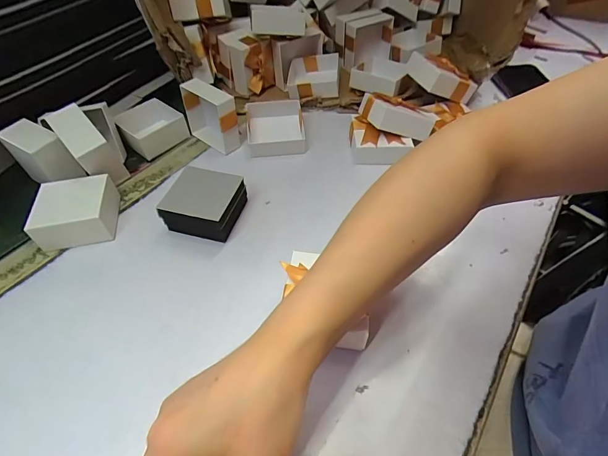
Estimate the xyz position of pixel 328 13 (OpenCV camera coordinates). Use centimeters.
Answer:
(3.8, -32.5, 53.9)

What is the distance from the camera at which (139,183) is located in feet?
1.371

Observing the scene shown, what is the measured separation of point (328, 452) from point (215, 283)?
16.8cm

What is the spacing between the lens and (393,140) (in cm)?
43.0

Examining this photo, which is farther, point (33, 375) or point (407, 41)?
point (407, 41)

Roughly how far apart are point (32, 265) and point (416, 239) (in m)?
0.356

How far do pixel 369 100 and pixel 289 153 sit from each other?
124 mm

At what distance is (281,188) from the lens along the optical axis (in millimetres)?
416

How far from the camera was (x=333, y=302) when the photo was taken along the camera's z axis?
186mm

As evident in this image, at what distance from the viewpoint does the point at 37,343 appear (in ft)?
0.954

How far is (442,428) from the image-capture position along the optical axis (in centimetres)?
25.7

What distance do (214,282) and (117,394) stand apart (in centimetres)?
11.4

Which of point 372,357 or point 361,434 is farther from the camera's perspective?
point 372,357

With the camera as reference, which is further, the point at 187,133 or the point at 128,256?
the point at 187,133

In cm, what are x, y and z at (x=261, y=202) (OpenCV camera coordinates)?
(-4.7, -2.9, 40.2)

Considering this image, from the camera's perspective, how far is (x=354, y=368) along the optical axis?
11.25 inches

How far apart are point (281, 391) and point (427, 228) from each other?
124 millimetres

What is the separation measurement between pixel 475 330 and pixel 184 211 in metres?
0.284

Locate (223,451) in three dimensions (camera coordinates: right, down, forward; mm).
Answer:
(-37, 102, 162)

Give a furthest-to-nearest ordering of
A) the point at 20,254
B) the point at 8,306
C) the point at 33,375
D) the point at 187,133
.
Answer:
the point at 187,133, the point at 20,254, the point at 8,306, the point at 33,375

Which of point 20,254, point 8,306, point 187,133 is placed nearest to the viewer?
point 8,306

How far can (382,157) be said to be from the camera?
44.2 cm

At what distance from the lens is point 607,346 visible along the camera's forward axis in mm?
191
